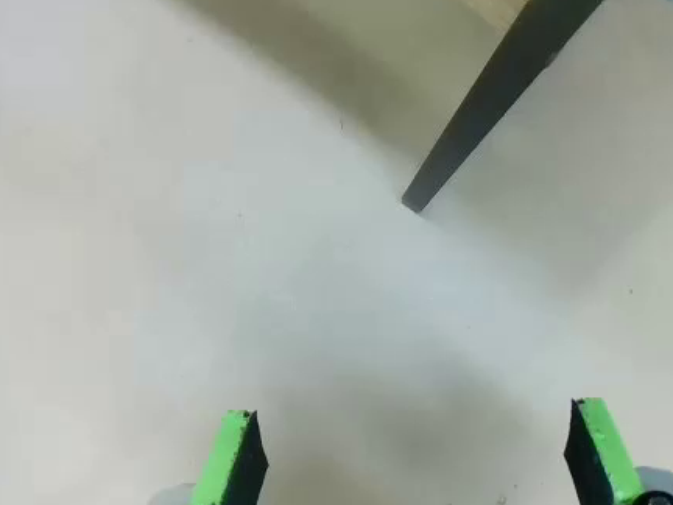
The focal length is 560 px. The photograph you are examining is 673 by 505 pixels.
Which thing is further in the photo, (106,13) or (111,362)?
(106,13)

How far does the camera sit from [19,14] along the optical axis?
261mm

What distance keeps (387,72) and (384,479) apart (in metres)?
0.185

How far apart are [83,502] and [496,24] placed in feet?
0.992

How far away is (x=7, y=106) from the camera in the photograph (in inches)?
9.91

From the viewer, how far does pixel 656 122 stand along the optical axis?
255mm

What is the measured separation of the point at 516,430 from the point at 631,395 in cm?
6.1

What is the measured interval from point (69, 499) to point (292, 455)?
0.359ft

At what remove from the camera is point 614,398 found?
0.234 m

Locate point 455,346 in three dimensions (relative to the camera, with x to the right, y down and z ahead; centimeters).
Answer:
(5.1, 4.1, 23.6)

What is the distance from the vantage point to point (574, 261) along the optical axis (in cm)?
24.2

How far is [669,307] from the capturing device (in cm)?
23.9

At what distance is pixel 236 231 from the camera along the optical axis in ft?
0.797

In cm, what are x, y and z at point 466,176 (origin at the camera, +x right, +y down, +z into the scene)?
(5.9, -3.5, 24.9)

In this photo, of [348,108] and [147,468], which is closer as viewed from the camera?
[147,468]

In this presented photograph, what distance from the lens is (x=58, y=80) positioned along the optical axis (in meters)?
0.254

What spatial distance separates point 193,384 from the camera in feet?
0.762

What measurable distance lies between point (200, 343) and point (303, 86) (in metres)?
0.125

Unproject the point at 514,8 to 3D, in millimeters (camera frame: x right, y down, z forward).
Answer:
(89, -126, 259)

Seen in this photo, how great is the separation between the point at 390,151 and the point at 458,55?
6.2 centimetres
